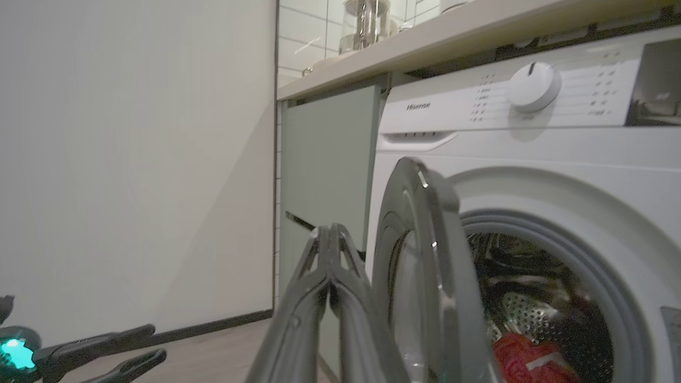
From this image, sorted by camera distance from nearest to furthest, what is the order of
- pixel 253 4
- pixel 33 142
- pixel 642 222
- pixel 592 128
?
1. pixel 642 222
2. pixel 592 128
3. pixel 33 142
4. pixel 253 4

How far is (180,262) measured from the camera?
1.05 m

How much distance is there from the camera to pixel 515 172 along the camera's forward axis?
1.262 feet

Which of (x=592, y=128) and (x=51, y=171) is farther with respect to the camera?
(x=51, y=171)

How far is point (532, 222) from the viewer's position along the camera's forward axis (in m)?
0.37

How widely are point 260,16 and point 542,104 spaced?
0.99 metres

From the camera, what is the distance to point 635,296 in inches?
11.37

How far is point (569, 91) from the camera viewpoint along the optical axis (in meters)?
0.34

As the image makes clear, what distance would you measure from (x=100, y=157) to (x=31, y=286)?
47.3 cm

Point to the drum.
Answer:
(537, 309)

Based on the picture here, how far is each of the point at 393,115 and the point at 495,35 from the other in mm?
218

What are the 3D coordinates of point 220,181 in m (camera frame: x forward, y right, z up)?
(1.054, -0.453, 0.036)

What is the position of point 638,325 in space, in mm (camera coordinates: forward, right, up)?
(288, 303, -137)

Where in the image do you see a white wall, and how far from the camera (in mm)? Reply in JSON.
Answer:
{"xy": [112, 140], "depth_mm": 858}

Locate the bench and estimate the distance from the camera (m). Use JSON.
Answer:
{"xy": [479, 27], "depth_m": 0.397}

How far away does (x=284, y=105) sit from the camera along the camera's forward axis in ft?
3.55

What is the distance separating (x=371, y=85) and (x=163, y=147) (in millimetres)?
746

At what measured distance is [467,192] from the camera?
1.470 ft

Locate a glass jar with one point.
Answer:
[366,21]

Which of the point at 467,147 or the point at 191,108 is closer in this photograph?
the point at 467,147

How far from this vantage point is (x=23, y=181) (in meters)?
0.76
